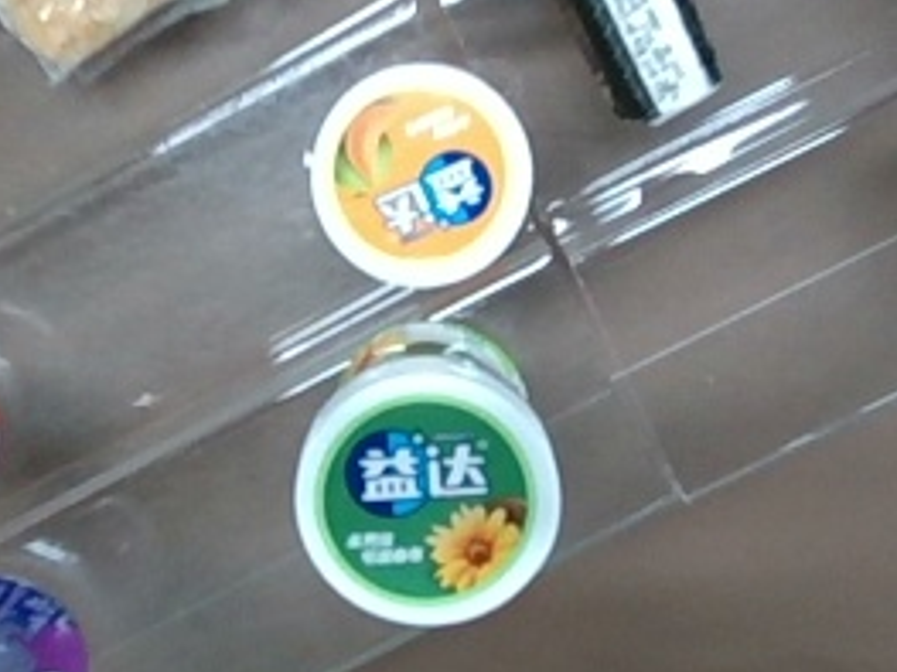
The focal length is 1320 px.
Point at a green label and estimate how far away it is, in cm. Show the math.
Location: (424, 492)
Edge pixels: (322, 510), (526, 492)
Apparent size = √((526 − 322)² + (510 − 492)²) = 205 px
Real size ≈ 4.2 cm
Depth = focal length × real size ÷ apparent size = 1320 × 4.2 ÷ 205 = 27.0 cm
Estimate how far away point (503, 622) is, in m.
0.520
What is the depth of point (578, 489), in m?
0.510
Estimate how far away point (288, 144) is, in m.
0.490
